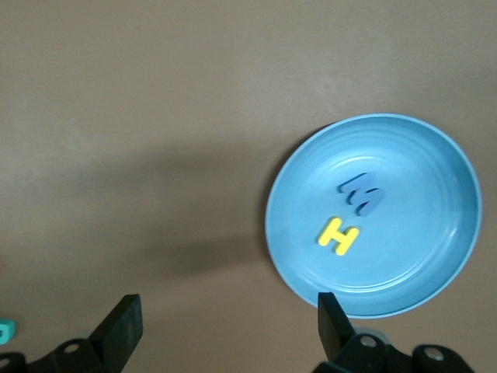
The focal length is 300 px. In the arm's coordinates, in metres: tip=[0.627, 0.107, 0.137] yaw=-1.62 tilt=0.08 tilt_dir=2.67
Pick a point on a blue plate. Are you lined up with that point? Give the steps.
Blue plate: pixel (397, 183)
Going straight down, the gripper lands at: (242, 221)
Error right in the image ≈ 0.151 m
Error up in the image ≈ 0.038 m
Image right, in the arm's axes = (cos(yaw), sin(yaw)) = (cos(-1.62), sin(-1.62)) = (-0.049, -0.999)
Image up, in the arm's axes = (-sin(yaw), cos(yaw)) = (0.999, -0.049)
Move = error right · image right + error up · image up = 0.151 · (-0.049, -0.999) + 0.038 · (0.999, -0.049) = (0.031, -0.153) m
New position = tip + move = (0.627, 0.107) + (0.031, -0.153) = (0.658, -0.046) m
Length of the move = √(0.031² + (-0.153)²) = 0.156 m
Lined up (within 0.02 m)? 0.156 ≥ 0.02, so no
